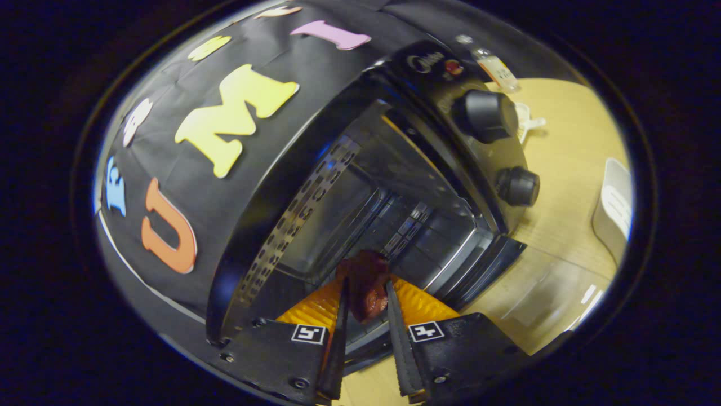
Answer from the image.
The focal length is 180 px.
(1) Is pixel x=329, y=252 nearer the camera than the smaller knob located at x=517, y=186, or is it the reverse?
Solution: smaller knob located at x=517, y=186
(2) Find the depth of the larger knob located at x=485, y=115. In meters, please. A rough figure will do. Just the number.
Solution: 0.06
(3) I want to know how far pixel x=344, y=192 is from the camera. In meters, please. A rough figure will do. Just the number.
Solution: 0.29
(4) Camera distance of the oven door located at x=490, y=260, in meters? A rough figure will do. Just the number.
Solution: 0.12
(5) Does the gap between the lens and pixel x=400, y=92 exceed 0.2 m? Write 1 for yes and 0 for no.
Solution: 0
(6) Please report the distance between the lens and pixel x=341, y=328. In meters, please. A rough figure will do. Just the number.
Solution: 0.07
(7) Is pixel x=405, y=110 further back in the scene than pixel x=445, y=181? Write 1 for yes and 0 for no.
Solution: 0
